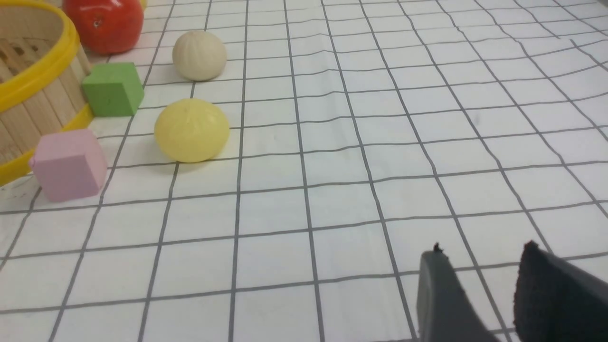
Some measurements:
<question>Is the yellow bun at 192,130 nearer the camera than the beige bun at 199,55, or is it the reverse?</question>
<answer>yellow bun</answer>
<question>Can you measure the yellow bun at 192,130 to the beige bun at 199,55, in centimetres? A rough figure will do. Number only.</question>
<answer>13</answer>
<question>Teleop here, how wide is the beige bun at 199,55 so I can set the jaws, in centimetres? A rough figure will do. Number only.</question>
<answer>5</answer>
